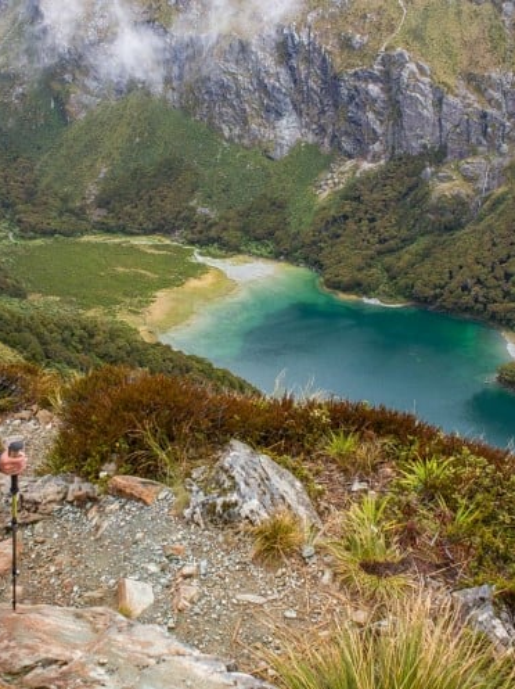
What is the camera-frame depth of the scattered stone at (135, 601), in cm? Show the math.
Edges: (135, 579), (135, 618)
Actual size across the line of sight: about 30.1 cm
Apparent size = 618 - 579 = 39 px
Focal length: about 590 px
Distance = focal length * actual size / apparent size = 590 * 30.1 / 39 = 455.4 cm
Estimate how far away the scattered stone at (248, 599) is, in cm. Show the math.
Edges: (234, 598), (267, 600)
Actual size across the line of sight: about 25.2 cm
Apparent size = sqrt((267 - 234)^2 + (600 - 598)^2) = 33 px
Distance = focal length * actual size / apparent size = 590 * 25.2 / 33 = 450.5 cm
